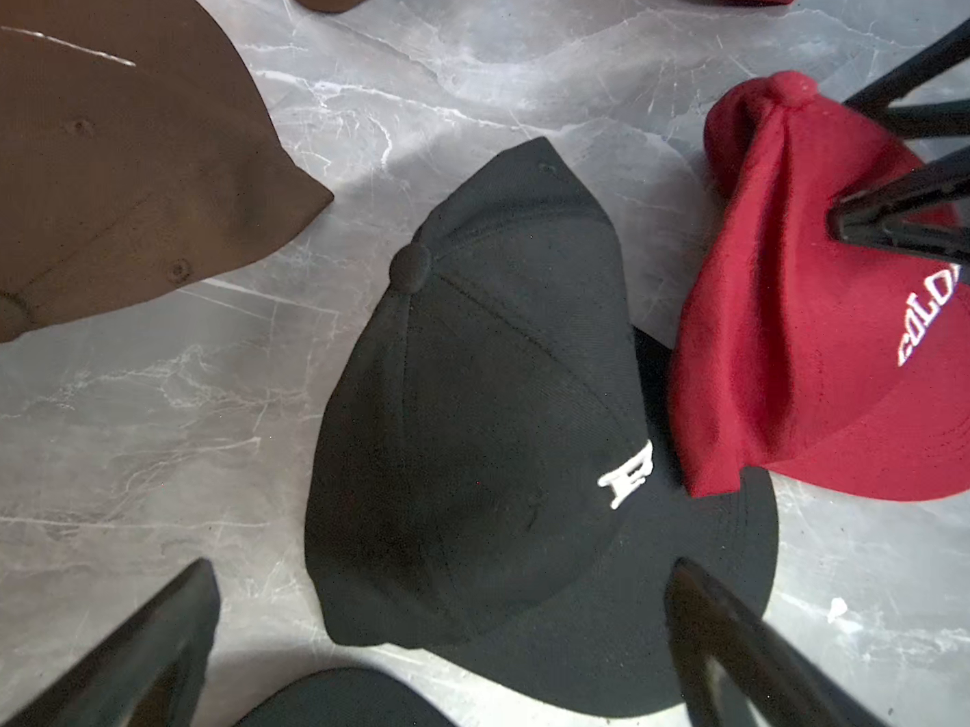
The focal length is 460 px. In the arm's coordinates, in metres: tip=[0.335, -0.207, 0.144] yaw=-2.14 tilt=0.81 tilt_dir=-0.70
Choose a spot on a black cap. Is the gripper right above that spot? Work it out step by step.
Black cap: at (499, 535)
Going straight down, the gripper lands at: (427, 554)
Offset right in the picture: about 0.022 m
Offset up in the picture: about 0.005 m
Picture right, in the arm's axes = (cos(yaw), sin(yaw)) = (cos(-2.14), sin(-2.14)) = (-0.539, -0.842)
Picture up, in the arm's axes = (-sin(yaw), cos(yaw)) = (0.842, -0.539)
Move = offset right * picture right + offset up * picture up = 0.022 * (-0.539, -0.842) + 0.005 * (0.842, -0.539) = (-0.008, -0.021) m
Target = tip + move = (0.335, -0.207) + (-0.008, -0.021) = (0.327, -0.228) m
Distance to move = sqrt((-0.008)^2 + (-0.021)^2) = 0.022 m
Lined up (within 0.02 m)? 0.022 >= 0.02, so no
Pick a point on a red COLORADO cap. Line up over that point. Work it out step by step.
Red COLORADO cap: at (855, 375)
Going straight down, the gripper lands at: (427, 554)
Offset right in the picture: about 0.182 m
Offset up in the picture: about 0.058 m
Picture right, in the arm's axes = (cos(yaw), sin(yaw)) = (cos(-2.14), sin(-2.14)) = (-0.539, -0.842)
Picture up, in the arm's axes = (-sin(yaw), cos(yaw)) = (0.842, -0.539)
Move = offset right * picture right + offset up * picture up = 0.182 * (-0.539, -0.842) + 0.058 * (0.842, -0.539) = (-0.049, -0.185) m
Target = tip + move = (0.335, -0.207) + (-0.049, -0.185) = (0.286, -0.392) m
Distance to move = sqrt((-0.049)^2 + (-0.185)^2) = 0.191 m
Lined up to begin with (within 0.02 m)? 0.191 >= 0.02, so no
